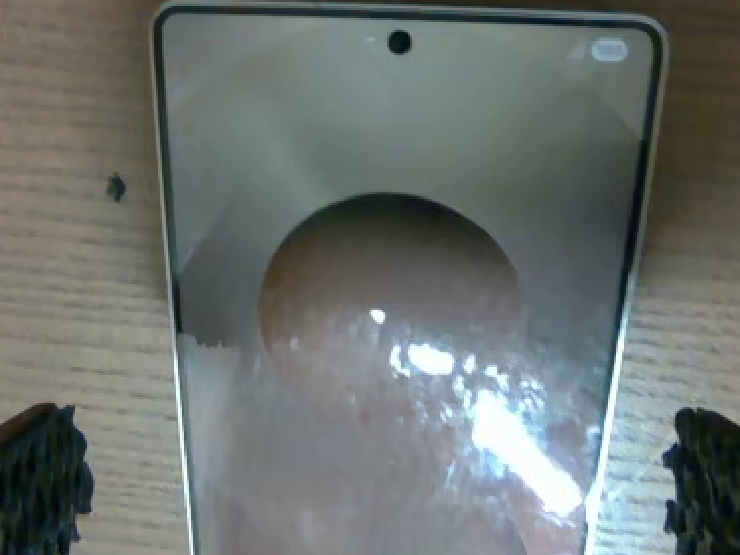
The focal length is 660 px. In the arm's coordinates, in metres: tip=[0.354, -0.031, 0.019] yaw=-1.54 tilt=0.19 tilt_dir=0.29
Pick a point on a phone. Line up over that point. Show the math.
Phone: pixel (408, 144)
Where the gripper would land: (394, 371)
Error right in the image ≈ 0.001 m
Error up in the image ≈ 0.041 m
Image right, in the arm's axes = (cos(yaw), sin(yaw)) = (cos(-1.54), sin(-1.54)) = (0.031, -1.000)
Image up, in the arm's axes = (-sin(yaw), cos(yaw)) = (1.000, 0.031)
Move = error right · image right + error up · image up = 0.001 · (0.031, -1.000) + 0.041 · (1.000, 0.031) = (0.041, 0.000) m
Goal = tip + move = (0.354, -0.031) + (0.041, 0.000) = (0.395, -0.031) m
Length of the move = √(0.041² + 0.000²) = 0.041 m
Lined up before moving (within 0.02 m)? 0.041 ≥ 0.02, so no
